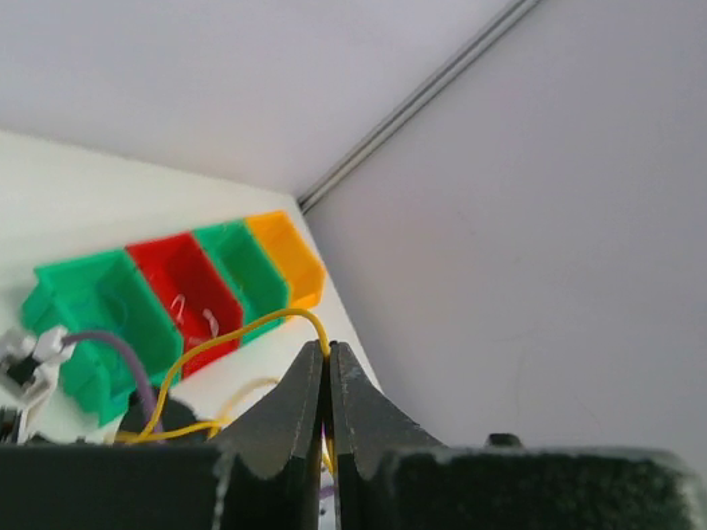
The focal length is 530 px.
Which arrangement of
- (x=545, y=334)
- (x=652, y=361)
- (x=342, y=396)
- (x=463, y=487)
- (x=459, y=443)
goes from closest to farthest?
(x=463, y=487) < (x=342, y=396) < (x=652, y=361) < (x=545, y=334) < (x=459, y=443)

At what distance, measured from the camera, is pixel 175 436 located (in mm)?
335

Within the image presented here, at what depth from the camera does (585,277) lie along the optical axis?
2.818 ft

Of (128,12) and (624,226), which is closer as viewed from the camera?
(128,12)

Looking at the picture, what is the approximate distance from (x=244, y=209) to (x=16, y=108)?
0.418 metres

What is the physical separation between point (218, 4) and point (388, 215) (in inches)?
20.79

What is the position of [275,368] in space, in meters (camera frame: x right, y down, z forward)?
(-0.125, 0.165, 0.831)

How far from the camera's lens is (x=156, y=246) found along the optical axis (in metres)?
0.703

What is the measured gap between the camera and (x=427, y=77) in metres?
1.018

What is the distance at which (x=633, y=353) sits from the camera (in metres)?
0.811

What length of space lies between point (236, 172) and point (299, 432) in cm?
98.3

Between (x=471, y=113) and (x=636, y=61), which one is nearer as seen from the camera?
(x=636, y=61)

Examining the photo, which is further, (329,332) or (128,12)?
(329,332)

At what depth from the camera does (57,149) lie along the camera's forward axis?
753 mm

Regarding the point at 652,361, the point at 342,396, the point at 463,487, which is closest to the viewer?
the point at 463,487

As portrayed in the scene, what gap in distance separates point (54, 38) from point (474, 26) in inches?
26.40

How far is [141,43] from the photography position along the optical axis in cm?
68.5

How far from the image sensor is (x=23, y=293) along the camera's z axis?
1.949 feet

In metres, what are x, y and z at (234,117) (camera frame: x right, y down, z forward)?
(-0.201, -0.246, 0.885)

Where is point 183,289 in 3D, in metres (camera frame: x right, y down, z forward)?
(-0.249, 0.036, 0.759)

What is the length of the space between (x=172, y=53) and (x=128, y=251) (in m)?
0.285

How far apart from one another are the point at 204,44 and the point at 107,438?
53.0 centimetres

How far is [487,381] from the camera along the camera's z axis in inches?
37.28
